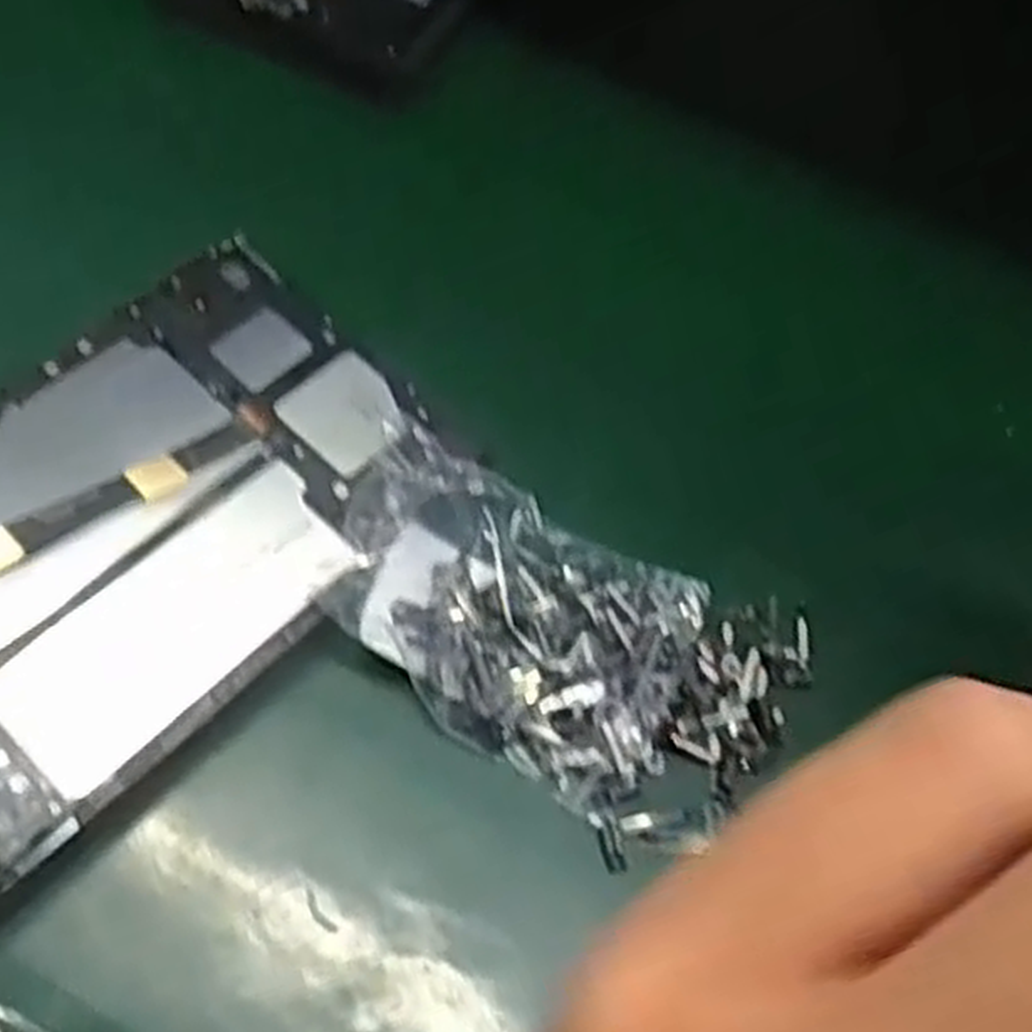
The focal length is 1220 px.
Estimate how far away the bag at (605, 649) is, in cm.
43.6
